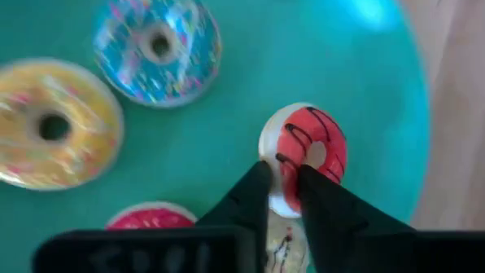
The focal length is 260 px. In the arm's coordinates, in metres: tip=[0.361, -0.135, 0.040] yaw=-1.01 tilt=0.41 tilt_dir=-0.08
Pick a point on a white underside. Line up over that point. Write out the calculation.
White underside: pixel (271, 139)
Going straight down, the gripper lands at: (287, 174)
Gap right in the picture ≈ -0.008 m
Gap up in the picture ≈ 0.014 m
Picture right, in the arm's axes = (cos(yaw), sin(yaw)) = (cos(-1.01), sin(-1.01)) = (0.532, -0.847)
Picture up, in the arm's axes = (-sin(yaw), cos(yaw)) = (0.847, 0.532)
Move = gap right * picture right + gap up * picture up = -0.008 * (0.532, -0.847) + 0.014 * (0.847, 0.532) = (0.008, 0.014) m
New position = tip + move = (0.361, -0.135) + (0.008, 0.014) = (0.369, -0.121) m
Distance to move = sqrt(0.008^2 + 0.014^2) = 0.016 m
Already lined up (within 0.02 m)? 0.016 < 0.02, so yes
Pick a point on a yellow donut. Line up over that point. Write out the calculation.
Yellow donut: pixel (50, 125)
Going straight down, the gripper lands at: (287, 174)
Gap right in the picture ≈ -0.098 m
Gap up in the picture ≈ 0.020 m
Picture right, in the arm's axes = (cos(yaw), sin(yaw)) = (cos(-1.01), sin(-1.01)) = (0.532, -0.847)
Picture up, in the arm's axes = (-sin(yaw), cos(yaw)) = (0.847, 0.532)
Move = gap right * picture right + gap up * picture up = -0.098 * (0.532, -0.847) + 0.020 * (0.847, 0.532) = (-0.035, 0.094) m
New position = tip + move = (0.361, -0.135) + (-0.035, 0.094) = (0.326, -0.041) m
Distance to move = sqrt((-0.035)^2 + 0.094^2) = 0.100 m
Already lined up (within 0.02 m)? 0.100 >= 0.02, so no
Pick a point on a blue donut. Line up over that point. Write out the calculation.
Blue donut: pixel (157, 42)
Going straight down, the gripper lands at: (287, 174)
Gap right in the picture ≈ -0.054 m
Gap up in the picture ≈ 0.059 m
Picture right, in the arm's axes = (cos(yaw), sin(yaw)) = (cos(-1.01), sin(-1.01)) = (0.532, -0.847)
Picture up, in the arm's axes = (-sin(yaw), cos(yaw)) = (0.847, 0.532)
Move = gap right * picture right + gap up * picture up = -0.054 * (0.532, -0.847) + 0.059 * (0.847, 0.532) = (0.021, 0.077) m
New position = tip + move = (0.361, -0.135) + (0.021, 0.077) = (0.382, -0.058) m
Distance to move = sqrt(0.021^2 + 0.077^2) = 0.080 m
Already lined up (within 0.02 m)? 0.080 >= 0.02, so no
